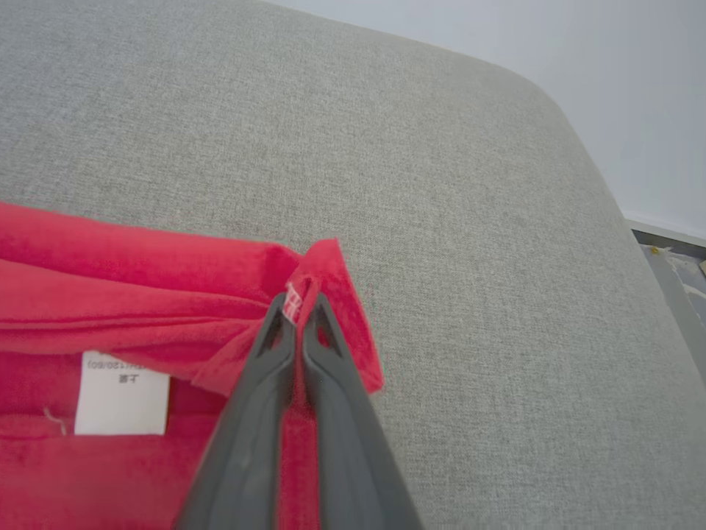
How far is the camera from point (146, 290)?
0.12 metres

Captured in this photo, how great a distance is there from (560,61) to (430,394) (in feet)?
1.94

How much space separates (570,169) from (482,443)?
0.813 feet

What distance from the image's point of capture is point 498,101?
33.6 cm

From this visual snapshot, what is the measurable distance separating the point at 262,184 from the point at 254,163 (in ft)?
0.05

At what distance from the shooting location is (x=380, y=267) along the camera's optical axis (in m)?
0.18

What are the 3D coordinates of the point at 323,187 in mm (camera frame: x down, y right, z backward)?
(-42, -17, -199)

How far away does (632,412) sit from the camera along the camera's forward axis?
0.630ft

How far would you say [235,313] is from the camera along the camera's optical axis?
0.13 meters

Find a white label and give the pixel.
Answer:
(120,394)

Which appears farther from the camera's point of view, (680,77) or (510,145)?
(680,77)

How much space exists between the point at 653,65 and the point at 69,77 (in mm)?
724

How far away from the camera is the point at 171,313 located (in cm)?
12.2

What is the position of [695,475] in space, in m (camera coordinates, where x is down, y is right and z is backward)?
(0.108, 0.176, -0.186)

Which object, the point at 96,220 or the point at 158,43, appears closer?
the point at 96,220

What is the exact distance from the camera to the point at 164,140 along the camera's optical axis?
182mm

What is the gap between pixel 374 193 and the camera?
20.9 cm
